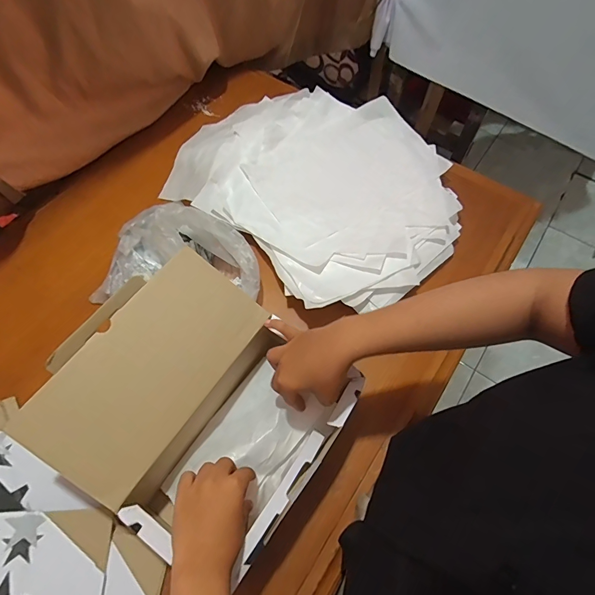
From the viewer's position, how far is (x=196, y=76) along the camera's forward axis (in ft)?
2.572

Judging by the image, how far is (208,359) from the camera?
47.9cm

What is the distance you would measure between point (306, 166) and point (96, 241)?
421 mm

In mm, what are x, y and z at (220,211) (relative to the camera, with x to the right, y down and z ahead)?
(-132, -148, 640)

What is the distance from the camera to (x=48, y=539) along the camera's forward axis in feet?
1.443

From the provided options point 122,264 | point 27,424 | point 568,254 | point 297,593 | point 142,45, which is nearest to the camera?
point 27,424

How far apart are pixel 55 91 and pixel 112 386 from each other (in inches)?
21.11

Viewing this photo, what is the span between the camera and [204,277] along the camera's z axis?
476 mm

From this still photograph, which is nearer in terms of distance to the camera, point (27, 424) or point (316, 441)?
point (27, 424)

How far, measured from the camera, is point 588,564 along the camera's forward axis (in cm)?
35.5

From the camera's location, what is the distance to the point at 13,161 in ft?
2.043

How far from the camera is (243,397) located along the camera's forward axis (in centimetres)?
53.1

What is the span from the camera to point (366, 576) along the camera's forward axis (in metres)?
0.393

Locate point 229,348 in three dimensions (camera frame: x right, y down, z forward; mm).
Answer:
(-90, 67, 487)

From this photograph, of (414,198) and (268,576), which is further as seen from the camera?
(414,198)

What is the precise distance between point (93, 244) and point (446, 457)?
0.680 metres

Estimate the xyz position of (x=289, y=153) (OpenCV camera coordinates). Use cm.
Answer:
(-1.6, -27.3, 70.6)

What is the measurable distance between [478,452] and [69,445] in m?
0.449

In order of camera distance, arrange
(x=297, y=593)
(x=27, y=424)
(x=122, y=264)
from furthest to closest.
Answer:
(x=122, y=264), (x=297, y=593), (x=27, y=424)

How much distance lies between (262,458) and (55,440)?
228mm

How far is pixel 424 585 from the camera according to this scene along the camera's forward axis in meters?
0.385

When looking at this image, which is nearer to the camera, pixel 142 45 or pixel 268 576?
pixel 268 576

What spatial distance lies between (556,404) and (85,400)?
0.504 meters
